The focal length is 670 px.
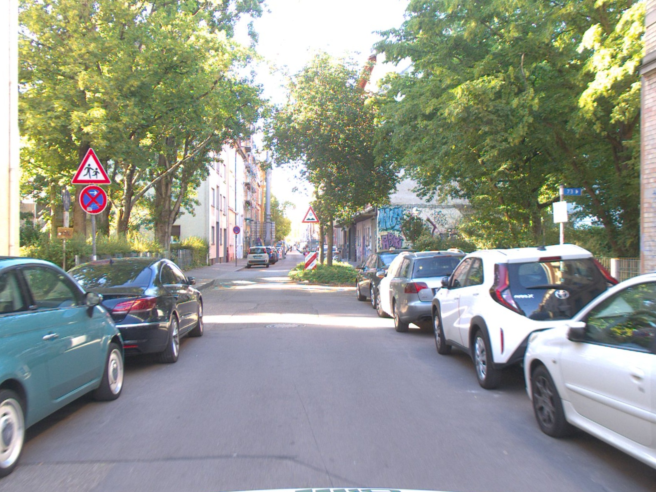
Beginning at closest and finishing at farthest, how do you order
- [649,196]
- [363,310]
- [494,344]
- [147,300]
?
[494,344] < [147,300] < [649,196] < [363,310]

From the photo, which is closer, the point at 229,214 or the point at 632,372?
the point at 632,372

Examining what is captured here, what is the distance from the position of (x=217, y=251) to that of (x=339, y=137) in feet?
86.5

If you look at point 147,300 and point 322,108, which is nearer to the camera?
point 147,300

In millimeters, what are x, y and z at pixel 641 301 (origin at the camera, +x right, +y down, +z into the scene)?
(2104, 353, 4518)

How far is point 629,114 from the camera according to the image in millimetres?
13662

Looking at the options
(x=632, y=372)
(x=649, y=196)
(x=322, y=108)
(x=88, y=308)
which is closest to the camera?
(x=632, y=372)

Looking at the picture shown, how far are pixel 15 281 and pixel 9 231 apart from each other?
1000 centimetres

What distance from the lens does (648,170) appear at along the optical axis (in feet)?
36.4

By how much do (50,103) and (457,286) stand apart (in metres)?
14.0

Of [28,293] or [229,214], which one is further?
[229,214]

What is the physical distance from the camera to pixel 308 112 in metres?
28.5

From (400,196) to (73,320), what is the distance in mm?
41889

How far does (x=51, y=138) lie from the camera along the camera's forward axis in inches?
662

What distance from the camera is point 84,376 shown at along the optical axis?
19.5 ft

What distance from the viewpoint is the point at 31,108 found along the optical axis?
58.5 ft

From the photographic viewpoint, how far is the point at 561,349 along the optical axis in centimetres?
554

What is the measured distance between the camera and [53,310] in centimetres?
558

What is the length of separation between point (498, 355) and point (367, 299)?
1302 centimetres

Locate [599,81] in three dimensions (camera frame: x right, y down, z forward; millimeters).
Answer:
(5598, -3241, 13857)

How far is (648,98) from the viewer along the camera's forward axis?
437 inches

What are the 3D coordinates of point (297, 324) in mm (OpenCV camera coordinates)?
(-591, 1471, 13081)

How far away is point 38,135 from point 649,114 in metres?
13.9
